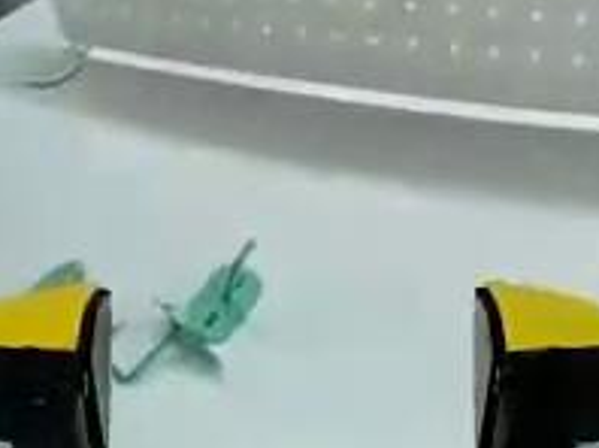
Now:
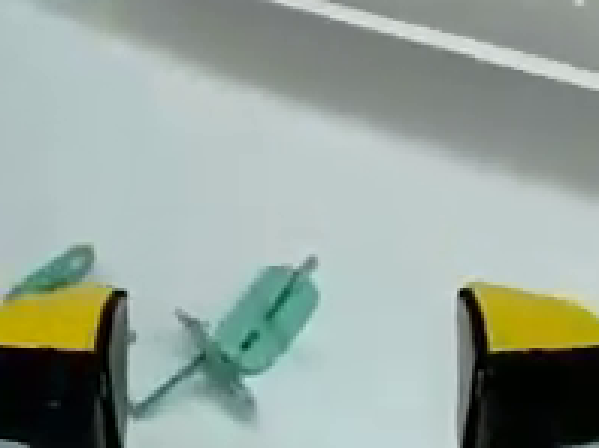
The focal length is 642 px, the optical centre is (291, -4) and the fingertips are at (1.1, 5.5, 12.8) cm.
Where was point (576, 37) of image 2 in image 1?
[493, 82]
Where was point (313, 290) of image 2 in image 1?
[255, 274]
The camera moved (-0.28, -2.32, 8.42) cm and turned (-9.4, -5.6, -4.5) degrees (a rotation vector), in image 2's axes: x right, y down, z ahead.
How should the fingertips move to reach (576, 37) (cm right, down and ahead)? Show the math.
Match in image 1: (493, 82)
Lens distortion: too large to triangulate
Estimated depth ≈ 29.6 cm
Right of the camera ≈ 14.1 cm
Down from the camera ≈ 2.1 cm
Offset = (right, down, depth) − fingertips = (14.1, 2.1, 29.6) − (1.1, 5.5, 12.8) = (13.0, -3.4, 16.8) cm
Between the fingers? no
